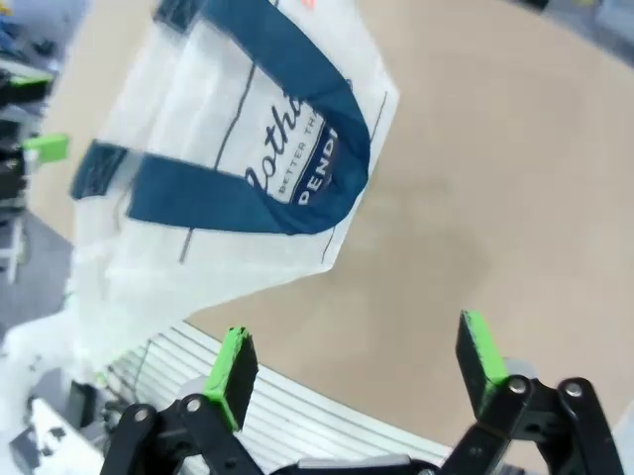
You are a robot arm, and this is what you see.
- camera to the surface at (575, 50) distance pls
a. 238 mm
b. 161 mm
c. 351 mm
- c.
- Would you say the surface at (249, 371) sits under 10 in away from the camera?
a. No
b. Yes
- b.
